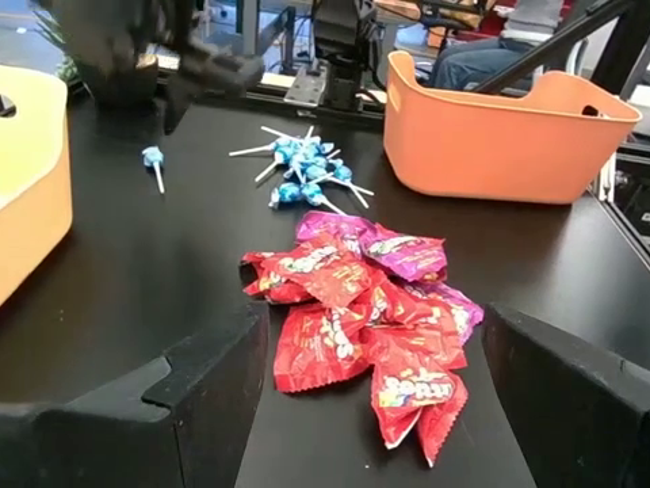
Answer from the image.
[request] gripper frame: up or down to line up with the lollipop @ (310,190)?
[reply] In the tool frame, pointing straight at the lollipop @ (310,190) requires the gripper to move down.
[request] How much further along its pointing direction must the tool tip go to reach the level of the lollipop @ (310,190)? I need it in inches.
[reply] The approach-axis offset between the TCP and the lollipop @ (310,190) is 14.0in.
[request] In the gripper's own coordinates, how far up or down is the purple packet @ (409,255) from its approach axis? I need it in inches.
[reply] In the tool frame, the vertical correction needed to align with the purple packet @ (409,255) is 2.9in down.
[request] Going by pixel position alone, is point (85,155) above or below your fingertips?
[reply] Point (85,155) appears above the fingertips in the image.
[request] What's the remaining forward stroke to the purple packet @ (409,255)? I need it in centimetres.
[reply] The purple packet @ (409,255) lies ahead of the gripper tips, along the gripper axis, by 24.2cm.
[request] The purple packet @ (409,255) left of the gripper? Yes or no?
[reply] No
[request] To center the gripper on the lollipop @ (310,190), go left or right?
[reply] For alignment with the lollipop @ (310,190), the direction of travel is left.
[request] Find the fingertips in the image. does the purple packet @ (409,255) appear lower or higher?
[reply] The purple packet @ (409,255) is higher in the image.
